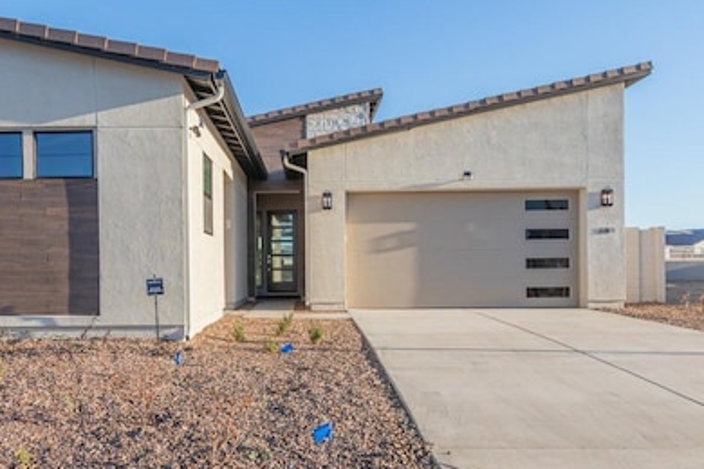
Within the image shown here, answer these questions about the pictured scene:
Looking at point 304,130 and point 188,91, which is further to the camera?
point 304,130

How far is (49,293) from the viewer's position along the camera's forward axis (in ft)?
24.3

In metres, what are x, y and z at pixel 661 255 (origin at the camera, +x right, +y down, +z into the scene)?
(6.95, 0.49, 14.00)

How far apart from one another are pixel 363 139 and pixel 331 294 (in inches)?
127

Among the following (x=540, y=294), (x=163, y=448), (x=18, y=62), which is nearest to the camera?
(x=163, y=448)

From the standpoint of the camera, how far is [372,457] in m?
3.87

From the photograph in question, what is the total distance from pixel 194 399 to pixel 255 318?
18.1ft

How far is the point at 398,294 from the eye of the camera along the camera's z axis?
40.8 feet

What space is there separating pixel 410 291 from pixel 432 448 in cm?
841

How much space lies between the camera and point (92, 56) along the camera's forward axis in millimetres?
7524

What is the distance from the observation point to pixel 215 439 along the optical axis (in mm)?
3927

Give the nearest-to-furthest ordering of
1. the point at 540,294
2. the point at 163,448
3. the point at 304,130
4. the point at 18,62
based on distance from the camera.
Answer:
the point at 163,448 → the point at 18,62 → the point at 540,294 → the point at 304,130

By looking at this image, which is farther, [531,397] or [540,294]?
[540,294]

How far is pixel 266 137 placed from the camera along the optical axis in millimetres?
16310

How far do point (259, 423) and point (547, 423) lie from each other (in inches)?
89.2

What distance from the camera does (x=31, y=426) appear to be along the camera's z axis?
14.0 ft

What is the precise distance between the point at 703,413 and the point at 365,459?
3024mm

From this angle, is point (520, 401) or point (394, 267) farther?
point (394, 267)

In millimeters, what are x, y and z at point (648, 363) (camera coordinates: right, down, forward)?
(3359, 1480, 6994)

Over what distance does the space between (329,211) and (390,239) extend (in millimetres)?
1432

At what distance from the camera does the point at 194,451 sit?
3.84 meters

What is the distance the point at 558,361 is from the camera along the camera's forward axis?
22.9 ft

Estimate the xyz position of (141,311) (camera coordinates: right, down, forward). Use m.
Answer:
(-2.79, 1.02, 7.55)
